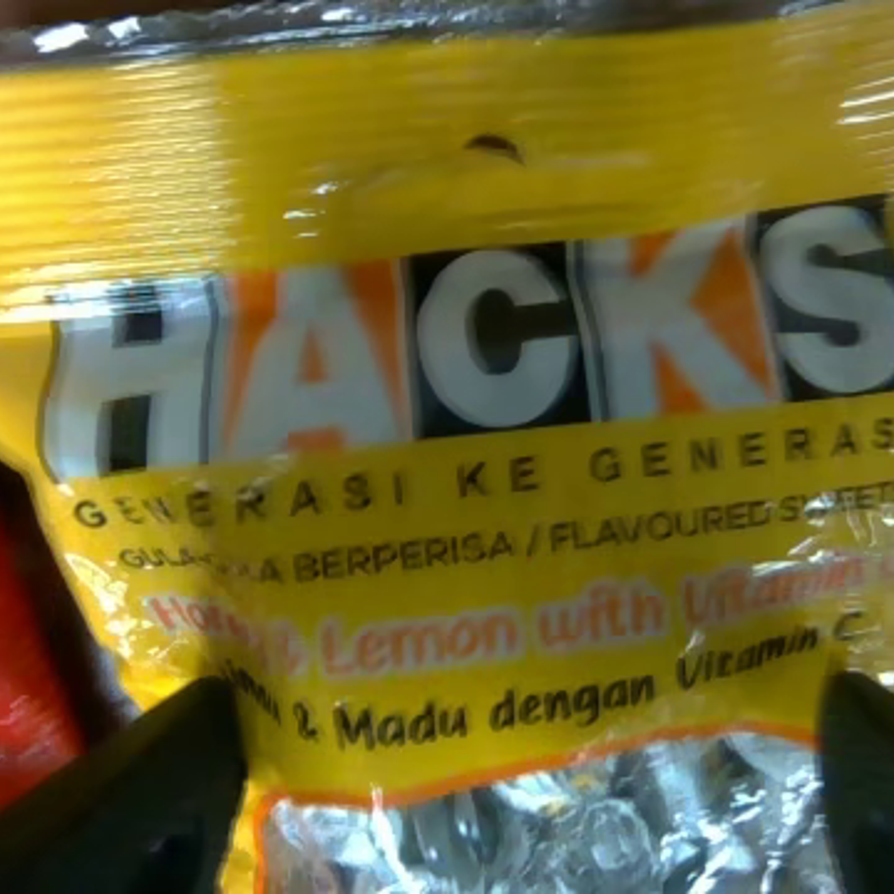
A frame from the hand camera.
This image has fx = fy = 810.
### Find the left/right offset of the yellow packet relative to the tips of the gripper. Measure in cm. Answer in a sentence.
Taken left-right from the claw, the yellow packet is located 0.6 cm left.

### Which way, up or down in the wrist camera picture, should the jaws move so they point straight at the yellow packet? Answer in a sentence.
As shown by the wrist cam, the gripper reaches the yellow packet in aim by moving up.

